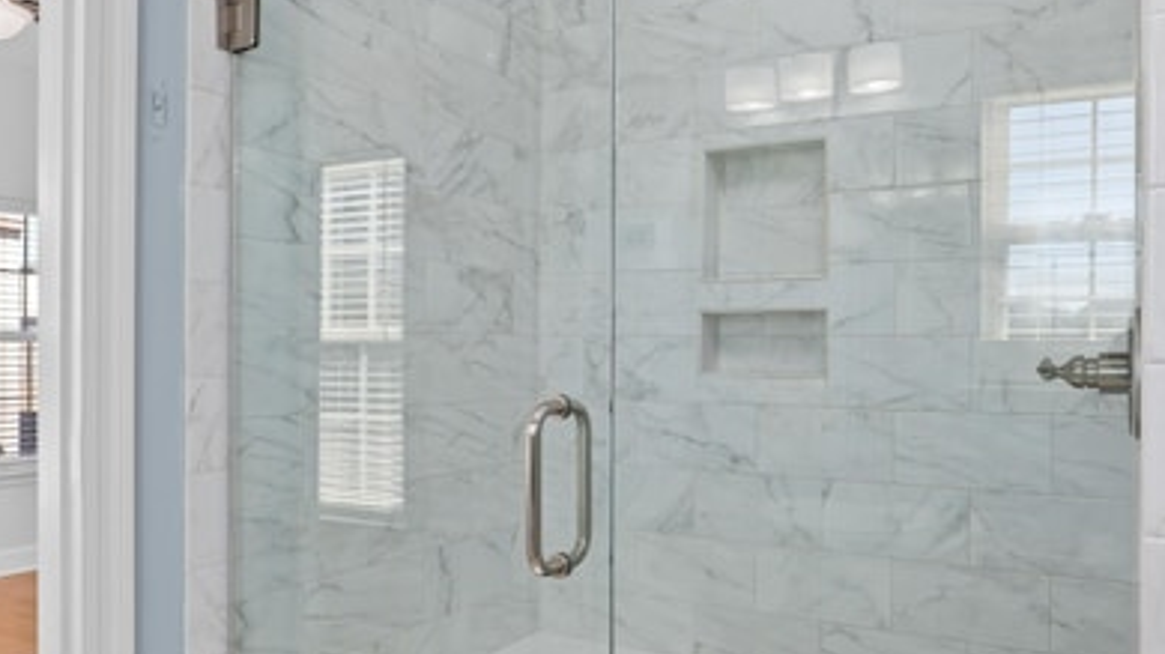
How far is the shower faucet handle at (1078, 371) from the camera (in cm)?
127.8
